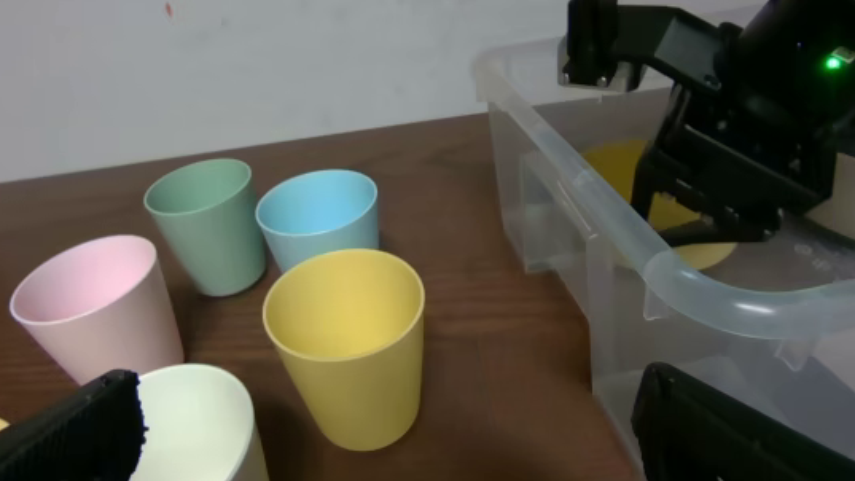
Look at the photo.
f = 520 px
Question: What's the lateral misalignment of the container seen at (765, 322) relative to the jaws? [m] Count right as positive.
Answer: 0.11

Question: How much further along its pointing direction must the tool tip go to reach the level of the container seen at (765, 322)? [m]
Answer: 0.04

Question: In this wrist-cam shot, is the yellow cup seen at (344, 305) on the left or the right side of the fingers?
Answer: left

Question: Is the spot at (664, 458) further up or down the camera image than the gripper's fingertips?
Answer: down

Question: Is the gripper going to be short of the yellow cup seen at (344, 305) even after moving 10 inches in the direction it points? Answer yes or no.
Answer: no

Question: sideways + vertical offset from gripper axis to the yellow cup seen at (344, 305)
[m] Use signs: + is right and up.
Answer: [-0.02, -0.10]

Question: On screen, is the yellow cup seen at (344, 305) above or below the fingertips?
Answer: above

